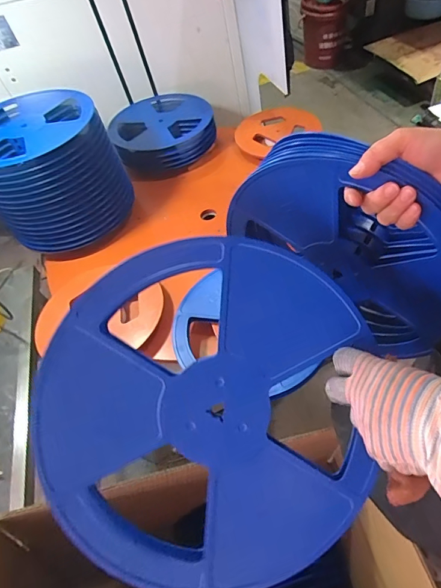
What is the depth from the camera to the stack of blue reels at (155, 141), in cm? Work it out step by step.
Edges: (108, 134), (216, 134)
True span parallel to the image plane ≈ 33.0 cm
Span in pixels = 216 - 108 = 108 px
Focal length ≈ 400 px
Depth = focal length × true span / span in pixels = 400 × 33.0 / 108 = 122.2 cm
